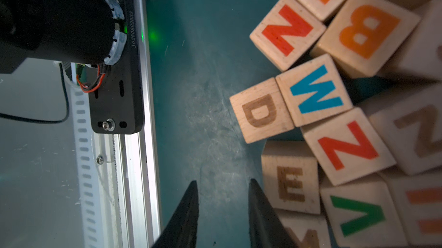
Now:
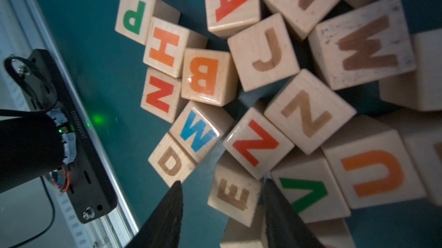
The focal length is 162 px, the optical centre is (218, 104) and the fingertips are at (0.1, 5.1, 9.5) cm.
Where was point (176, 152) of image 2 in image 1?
[274, 103]
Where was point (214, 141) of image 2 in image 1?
[337, 111]
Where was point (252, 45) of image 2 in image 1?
out of view
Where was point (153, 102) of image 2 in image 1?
[271, 36]
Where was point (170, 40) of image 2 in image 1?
out of view
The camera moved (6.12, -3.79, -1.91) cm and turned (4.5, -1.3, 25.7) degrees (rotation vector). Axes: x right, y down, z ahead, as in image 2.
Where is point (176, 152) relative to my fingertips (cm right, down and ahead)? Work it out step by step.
Same point in image 1: (274, 103)
Lens distortion: small
Without the rotation = (274, 103) rotated by (-4.5, 1.3, -25.7) degrees = (275, 90)
Parallax in x = 275 - 176 = 99 px
Pixels from centre = 275 - 218 = 57 px
Depth = (focal length * move right - pixels from centre * move ahead) / parallax = (162 * 6.12 - 57 * (-1.91)) / 99 = (991.44 - (-108.87)) / 99 = 1100.31 / 99 = 11.1 cm
Right of the camera: about -2.9 cm
Down from the camera: about 3.1 cm
Offset = (right, down, depth) - fingertips = (-2.9, 3.1, 11.1) - (0.1, 5.1, 9.5) = (-3.0, -2.0, 1.6) cm
Between the fingers? no
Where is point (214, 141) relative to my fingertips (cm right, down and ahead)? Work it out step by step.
Same point in image 1: (337, 111)
Lens distortion: small
Without the rotation = (337, 111) rotated by (-4.5, 1.3, -25.7) degrees = (336, 70)
Parallax in x = 336 - 214 = 122 px
Pixels from centre = 336 - 218 = 118 px
Depth = (focal length * move right - pixels from centre * move ahead) / parallax = (162 * 6.12 - 118 * (-1.91)) / 122 = (991.44 - (-225.38)) / 122 = 1216.82 / 122 = 10.0 cm
Right of the camera = (x - centre x) * depth / focal length = (214 - 218) * 10.0 / 162 = -0.2 cm
Down from the camera = (y - centre y) * depth / focal length = (141 - 104) * 10.0 / 162 = 2.3 cm
Offset = (right, down, depth) - fingertips = (-0.2, 2.3, 10.0) - (0.1, 5.1, 9.5) = (-0.3, -2.8, 0.5) cm
Between the fingers? no
